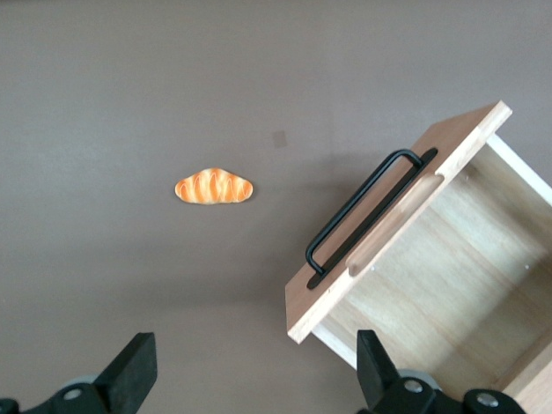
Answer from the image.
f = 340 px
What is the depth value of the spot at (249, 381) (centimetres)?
66.8 centimetres

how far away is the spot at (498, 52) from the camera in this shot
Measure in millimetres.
604 millimetres

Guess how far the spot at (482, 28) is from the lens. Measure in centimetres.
60.0 centimetres

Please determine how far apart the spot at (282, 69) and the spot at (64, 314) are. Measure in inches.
24.2 inches

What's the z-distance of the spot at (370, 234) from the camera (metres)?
0.347 metres

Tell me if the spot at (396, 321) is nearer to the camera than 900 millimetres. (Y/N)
Y

